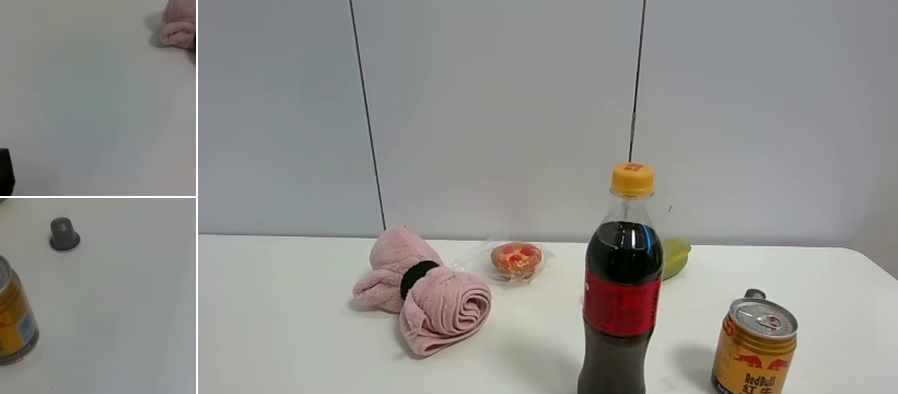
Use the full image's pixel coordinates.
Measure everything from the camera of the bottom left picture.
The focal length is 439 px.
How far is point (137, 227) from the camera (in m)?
0.545
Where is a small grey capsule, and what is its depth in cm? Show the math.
Position in the image: (63, 235)
Endpoints: (64, 217), (64, 251)
Span in pixels = 251 − 217 = 34 px
Physical span ≈ 4.0 cm
Distance from the camera = focal length × physical span ÷ span in pixels = 439 × 4.0 ÷ 34 = 51.6 cm
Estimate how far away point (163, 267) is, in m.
0.504
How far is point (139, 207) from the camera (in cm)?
56.7
